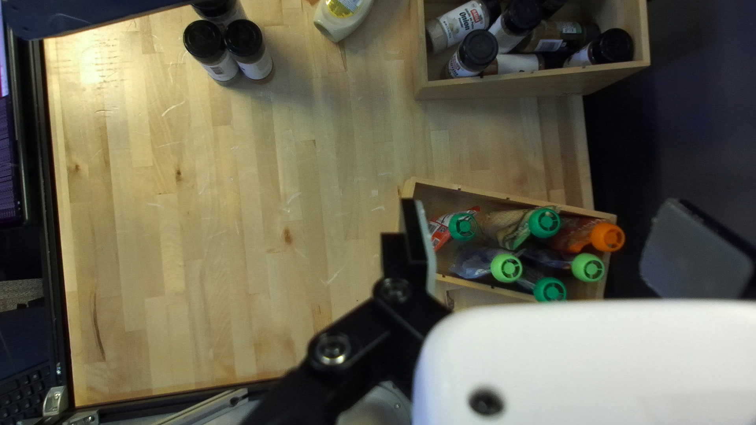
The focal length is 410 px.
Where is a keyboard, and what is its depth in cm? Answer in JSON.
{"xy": [25, 388], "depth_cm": 55.8}
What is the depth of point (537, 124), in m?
0.624
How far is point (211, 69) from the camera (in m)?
0.524
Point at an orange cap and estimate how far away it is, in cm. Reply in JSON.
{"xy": [607, 235], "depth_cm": 45.0}
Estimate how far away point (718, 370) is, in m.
0.070
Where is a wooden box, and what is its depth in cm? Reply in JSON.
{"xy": [460, 87], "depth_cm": 55.7}
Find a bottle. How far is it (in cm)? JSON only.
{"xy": [242, 37], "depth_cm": 48.0}
